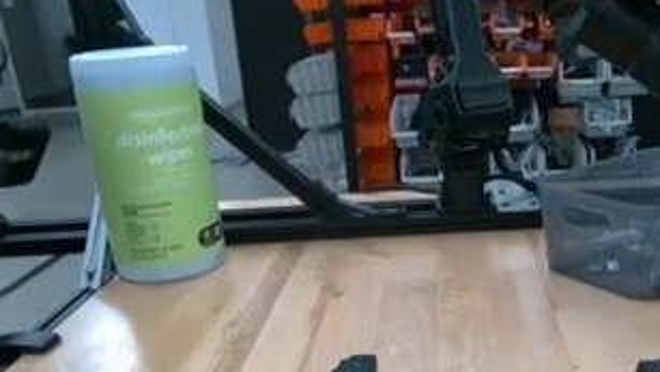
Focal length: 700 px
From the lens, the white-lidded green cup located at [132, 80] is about 0.588 m away.
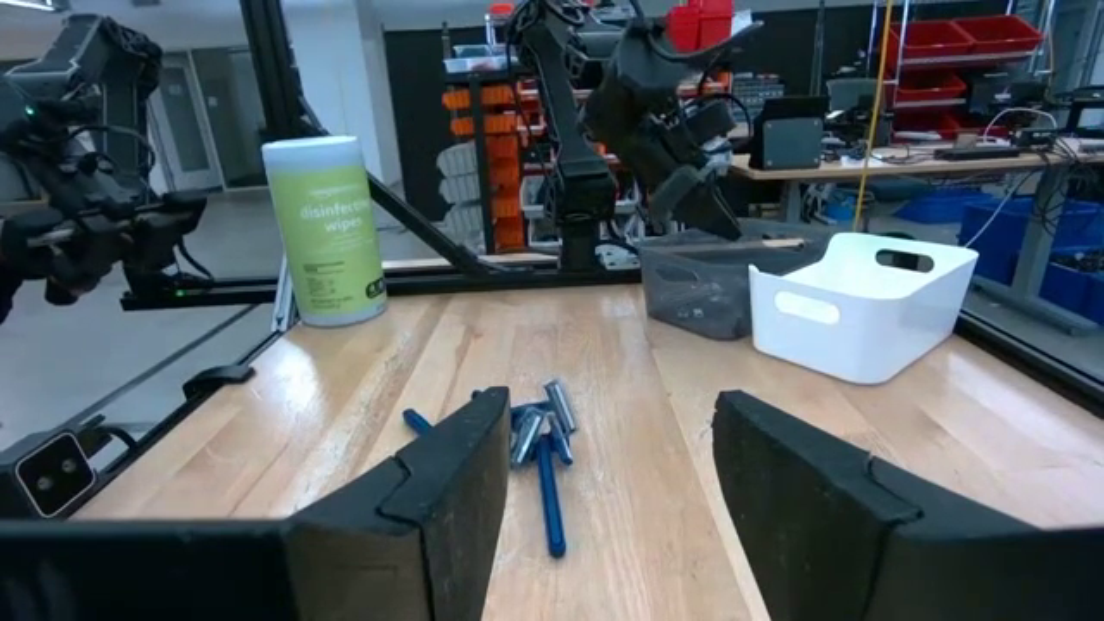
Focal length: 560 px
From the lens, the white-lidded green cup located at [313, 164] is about 0.587 m away.
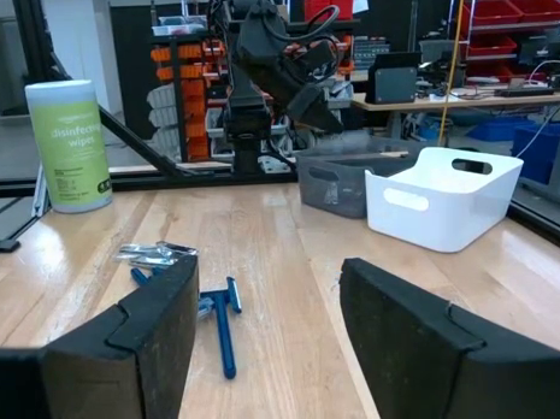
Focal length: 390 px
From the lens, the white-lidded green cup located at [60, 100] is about 0.588 m away.
